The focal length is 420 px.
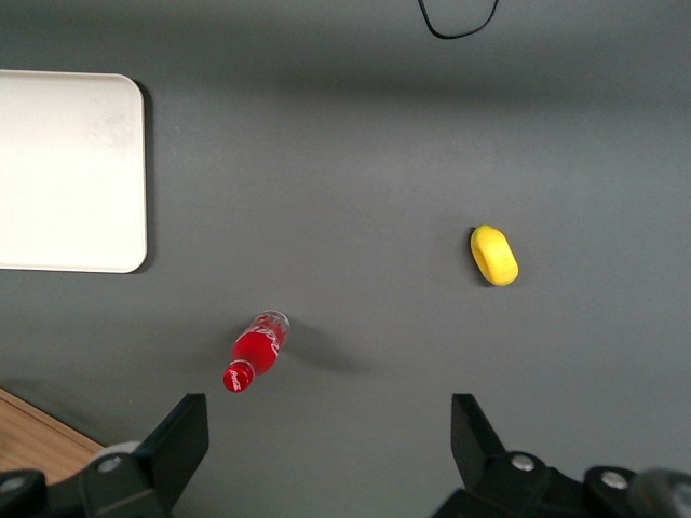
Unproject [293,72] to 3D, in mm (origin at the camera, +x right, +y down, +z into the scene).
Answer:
(-78, -255, 566)

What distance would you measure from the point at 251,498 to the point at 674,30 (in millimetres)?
910

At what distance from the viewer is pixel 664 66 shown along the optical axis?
57.1 centimetres

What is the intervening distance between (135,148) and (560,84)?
59.7cm

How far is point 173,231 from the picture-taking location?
58.9 centimetres

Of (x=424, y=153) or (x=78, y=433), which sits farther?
(x=78, y=433)

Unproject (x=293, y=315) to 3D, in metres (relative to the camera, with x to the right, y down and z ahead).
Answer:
(-0.083, 0.081, 0.605)

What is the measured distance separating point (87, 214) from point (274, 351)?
1.117ft

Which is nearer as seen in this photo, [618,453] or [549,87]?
[549,87]

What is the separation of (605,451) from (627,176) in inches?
16.45

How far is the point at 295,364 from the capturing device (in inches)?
24.14

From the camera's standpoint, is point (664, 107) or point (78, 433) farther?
point (78, 433)

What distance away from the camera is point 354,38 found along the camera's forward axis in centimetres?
56.1

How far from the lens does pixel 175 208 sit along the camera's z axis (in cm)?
58.6

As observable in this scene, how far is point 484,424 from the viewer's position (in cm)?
11.4

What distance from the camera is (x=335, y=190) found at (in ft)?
1.92

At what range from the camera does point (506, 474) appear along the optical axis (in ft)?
0.30

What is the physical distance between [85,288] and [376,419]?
1.532ft

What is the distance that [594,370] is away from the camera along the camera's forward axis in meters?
0.62

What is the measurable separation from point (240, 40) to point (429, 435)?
24.75 inches

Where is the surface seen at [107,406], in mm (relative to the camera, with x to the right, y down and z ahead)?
(-365, 221, 620)
